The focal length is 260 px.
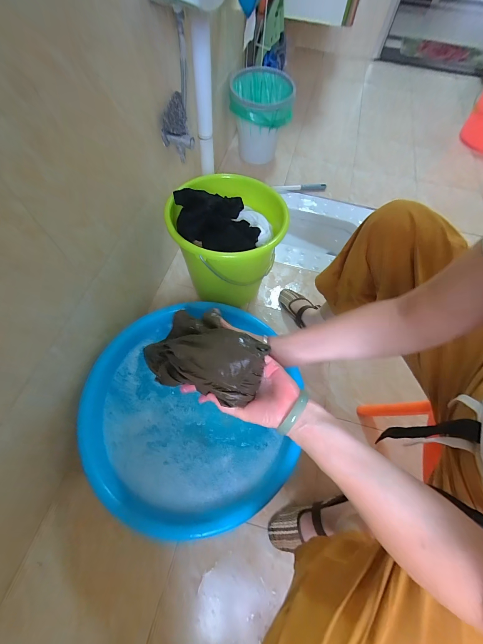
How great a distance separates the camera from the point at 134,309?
77.4cm

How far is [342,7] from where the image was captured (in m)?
1.364

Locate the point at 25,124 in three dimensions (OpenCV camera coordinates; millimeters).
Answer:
(-299, -273, 363)

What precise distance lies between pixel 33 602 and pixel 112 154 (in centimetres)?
94.7

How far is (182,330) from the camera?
0.489 meters

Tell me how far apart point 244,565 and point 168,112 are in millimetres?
1101

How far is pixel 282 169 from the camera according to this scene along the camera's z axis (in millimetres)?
1229

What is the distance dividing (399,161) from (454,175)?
302 millimetres

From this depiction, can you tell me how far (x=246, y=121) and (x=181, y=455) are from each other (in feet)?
3.792

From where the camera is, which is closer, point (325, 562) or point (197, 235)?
point (325, 562)

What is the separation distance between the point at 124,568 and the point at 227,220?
84.5cm

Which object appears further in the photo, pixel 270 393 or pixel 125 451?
pixel 125 451

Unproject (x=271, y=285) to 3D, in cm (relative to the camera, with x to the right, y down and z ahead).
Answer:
(11.1, -13.5, 96.3)

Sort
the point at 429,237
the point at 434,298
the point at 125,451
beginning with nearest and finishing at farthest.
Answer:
the point at 434,298 < the point at 429,237 < the point at 125,451

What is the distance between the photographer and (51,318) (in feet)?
1.622

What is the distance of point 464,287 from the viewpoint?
0.875 ft

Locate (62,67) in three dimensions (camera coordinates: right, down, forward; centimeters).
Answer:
(-27.1, -38.4, 39.6)

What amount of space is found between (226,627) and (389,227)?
84.4 cm

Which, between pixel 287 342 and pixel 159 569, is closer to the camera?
pixel 287 342

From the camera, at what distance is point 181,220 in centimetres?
61.5

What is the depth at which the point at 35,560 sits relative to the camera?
58.8 cm

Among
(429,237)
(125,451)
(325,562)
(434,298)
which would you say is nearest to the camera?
(434,298)

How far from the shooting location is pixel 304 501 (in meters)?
0.648
